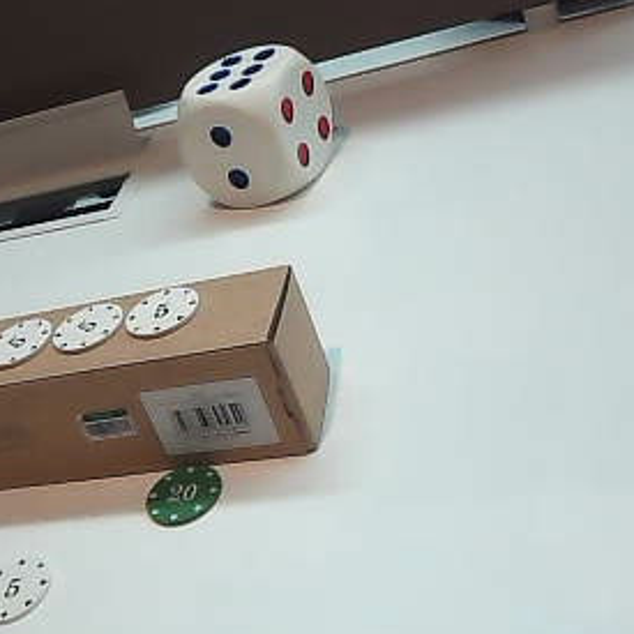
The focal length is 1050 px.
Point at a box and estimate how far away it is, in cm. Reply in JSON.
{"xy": [63, 397], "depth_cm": 51.4}
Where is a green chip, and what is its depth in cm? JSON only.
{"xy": [180, 496], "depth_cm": 50.4}
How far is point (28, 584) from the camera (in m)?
0.495
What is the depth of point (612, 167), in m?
0.592
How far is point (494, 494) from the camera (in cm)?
43.4
